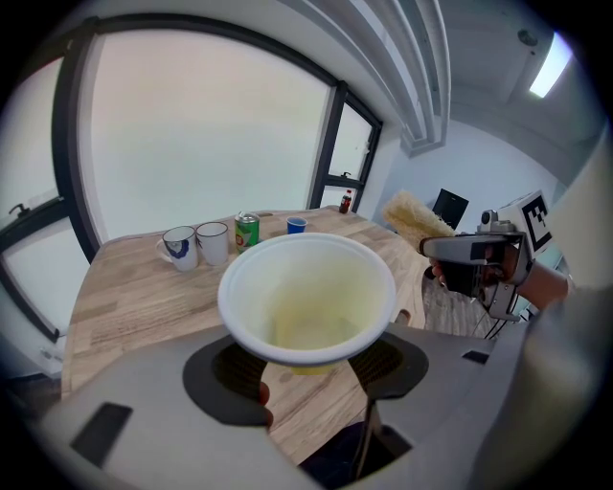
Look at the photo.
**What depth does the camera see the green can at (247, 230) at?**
around 34.8 cm

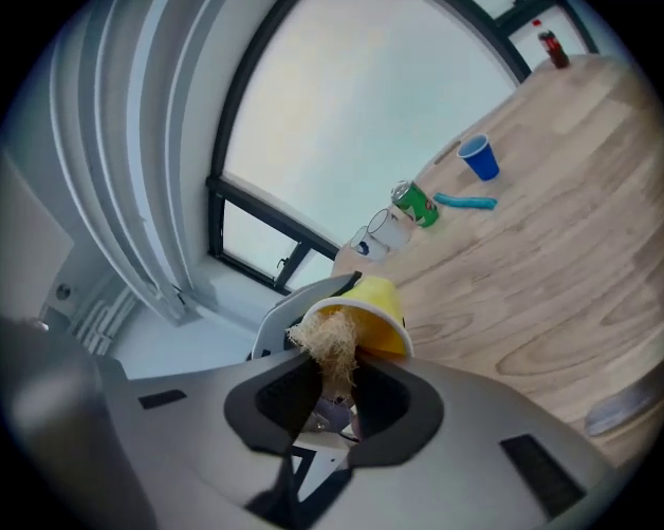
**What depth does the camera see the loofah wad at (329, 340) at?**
around 8.9 cm

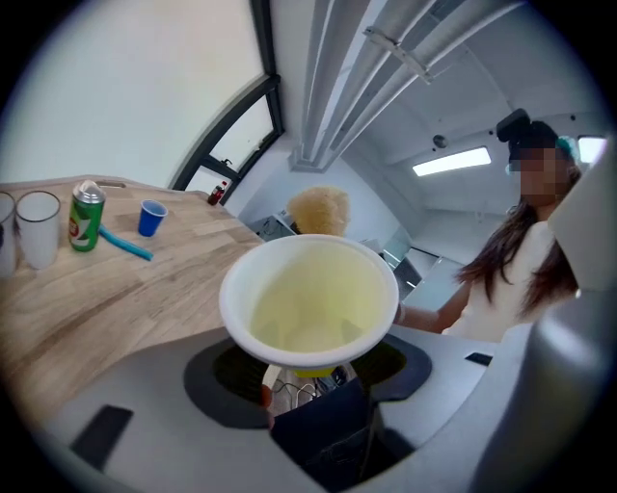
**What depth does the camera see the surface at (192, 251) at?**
around 37.0 cm

